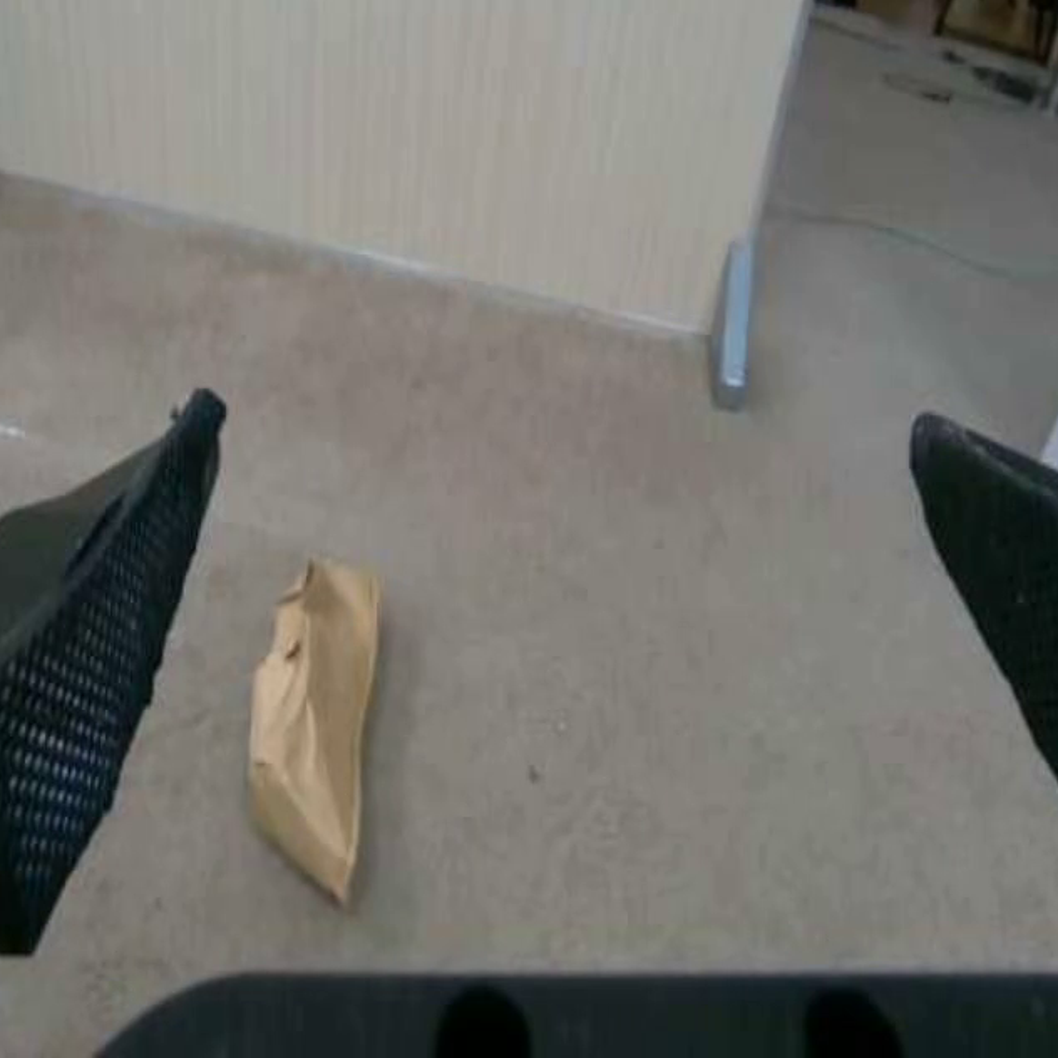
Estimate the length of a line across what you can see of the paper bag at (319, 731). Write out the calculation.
True size ~ 7.6 cm
Edge pixels: (249, 724), (366, 736)
Size in the image = sqrt((366 - 249)**2 + (736 - 724)**2) = 118 px
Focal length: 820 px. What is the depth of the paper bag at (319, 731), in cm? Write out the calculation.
Depth = focal length * true size / size in the image = 820 * 7.6 / 118 = 52.8 cm
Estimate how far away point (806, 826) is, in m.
0.594
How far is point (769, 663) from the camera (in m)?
0.704
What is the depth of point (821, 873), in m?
0.569
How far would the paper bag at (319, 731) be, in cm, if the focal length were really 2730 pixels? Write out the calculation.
Depth = focal length * true size / size in the image = 2730 * 7.6 / 118 = 175.8 cm
